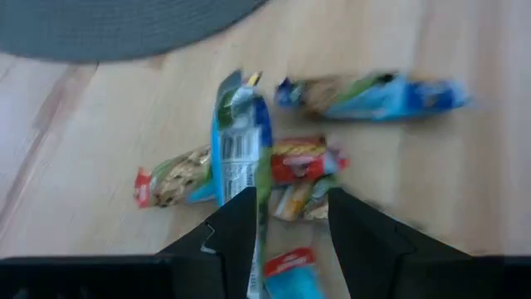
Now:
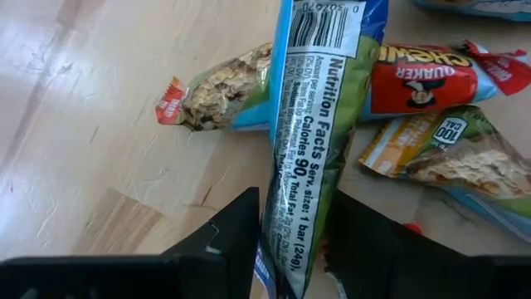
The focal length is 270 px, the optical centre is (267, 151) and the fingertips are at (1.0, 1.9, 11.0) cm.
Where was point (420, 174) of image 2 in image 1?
[306, 217]
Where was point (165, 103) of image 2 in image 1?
[137, 190]
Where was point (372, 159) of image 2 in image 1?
[278, 211]
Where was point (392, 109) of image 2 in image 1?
[287, 180]
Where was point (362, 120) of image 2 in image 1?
[273, 187]
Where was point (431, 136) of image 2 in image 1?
[310, 194]
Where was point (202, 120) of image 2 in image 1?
[166, 200]
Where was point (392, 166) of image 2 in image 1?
[290, 214]
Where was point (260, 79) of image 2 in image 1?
[203, 169]
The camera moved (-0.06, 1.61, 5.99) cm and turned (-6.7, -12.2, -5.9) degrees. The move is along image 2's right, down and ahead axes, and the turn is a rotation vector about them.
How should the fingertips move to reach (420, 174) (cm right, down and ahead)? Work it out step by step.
Same point in image 1: (306, 217)
Lens distortion: small
Without the rotation = (306, 217) rotated by (6.7, 12.2, 5.9) degrees = (360, 194)
Parallax in x = 360 − 420 = -60 px
Pixels from centre = 360 − 267 = 93 px
Depth = (focal length × move right − pixels from centre × move ahead) ÷ parallax = (270 × (-0.06) − 93 × 5.99) ÷ (-60) = (-16.2 − 557.07) ÷ (-60) = -573.27 ÷ (-60) = 9.6 cm
Right of the camera = (x − centre x) × depth ÷ focal length = (420 − 267) × 9.6 ÷ 270 = 5.4 cm
Down from the camera = (y − centre y) × depth ÷ focal length = (174 − 151) × 9.6 ÷ 270 = 0.8 cm
Offset = (right, down, depth) − fingertips = (5.4, 0.8, 9.6) − (1.0, 1.9, 11.0) = (4.4, -1.1, -1.4) cm
Is that point where the fingertips would close? maybe
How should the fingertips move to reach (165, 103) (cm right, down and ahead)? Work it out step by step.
Same point in image 1: (137, 190)
Lens distortion: small
Without the rotation = (137, 190) rotated by (6.7, 12.2, 5.9) degrees = (201, 147)
Parallax in y = 147 − 103 = 44 px
Pixels from centre = 147 − 151 = -4 px
Depth = (focal length × move down − pixels from centre × move ahead) ÷ parallax = (270 × 1.61 − (-4) × 5.99) ÷ 44 = (434.7 − (-23.96)) ÷ 44 = 458.66 ÷ 44 = 10.4 cm
Right of the camera = (x − centre x) × depth ÷ focal length = (165 − 267) × 10.4 ÷ 270 = -3.9 cm
Down from the camera = (y − centre y) × depth ÷ focal length = (103 − 151) × 10.4 ÷ 270 = -1.8 cm
Offset = (right, down, depth) − fingertips = (-3.9, -1.8, 10.4) − (1.0, 1.9, 11.0) = (-4.9, -3.7, -0.6) cm
Is that point where the fingertips would close? no
